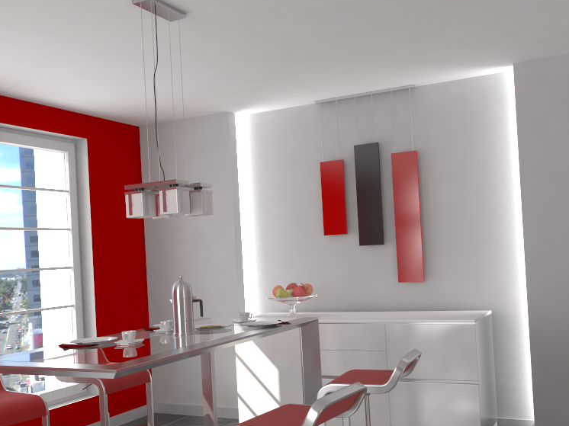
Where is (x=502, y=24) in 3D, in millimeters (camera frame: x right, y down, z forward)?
(1236, -1068, 3915)

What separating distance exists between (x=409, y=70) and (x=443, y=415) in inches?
93.1

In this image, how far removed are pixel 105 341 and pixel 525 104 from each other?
3.26m

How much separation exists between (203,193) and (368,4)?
4.18 ft

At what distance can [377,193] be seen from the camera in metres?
5.31

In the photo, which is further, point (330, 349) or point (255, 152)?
point (255, 152)

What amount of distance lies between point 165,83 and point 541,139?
103 inches

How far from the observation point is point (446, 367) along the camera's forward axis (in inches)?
173

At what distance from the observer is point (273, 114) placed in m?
5.81

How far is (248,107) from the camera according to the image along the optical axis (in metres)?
5.67

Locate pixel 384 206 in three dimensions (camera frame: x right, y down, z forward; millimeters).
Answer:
(788, -52, 5340)

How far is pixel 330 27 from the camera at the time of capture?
3782 millimetres

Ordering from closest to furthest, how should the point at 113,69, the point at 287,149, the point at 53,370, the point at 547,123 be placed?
1. the point at 53,370
2. the point at 113,69
3. the point at 547,123
4. the point at 287,149

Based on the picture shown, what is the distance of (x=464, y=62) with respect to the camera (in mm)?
4653

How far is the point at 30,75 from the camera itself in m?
4.38

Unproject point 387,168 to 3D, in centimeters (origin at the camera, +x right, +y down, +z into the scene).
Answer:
(80, -35, 534)

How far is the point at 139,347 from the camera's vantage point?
2.84m

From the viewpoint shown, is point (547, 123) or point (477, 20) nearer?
point (477, 20)

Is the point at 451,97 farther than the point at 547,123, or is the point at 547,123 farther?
the point at 451,97

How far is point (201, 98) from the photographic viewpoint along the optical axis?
5259mm

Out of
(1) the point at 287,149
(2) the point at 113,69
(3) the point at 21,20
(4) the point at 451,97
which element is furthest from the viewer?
(1) the point at 287,149

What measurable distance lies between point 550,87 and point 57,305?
13.0 ft

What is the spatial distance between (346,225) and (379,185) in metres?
0.42
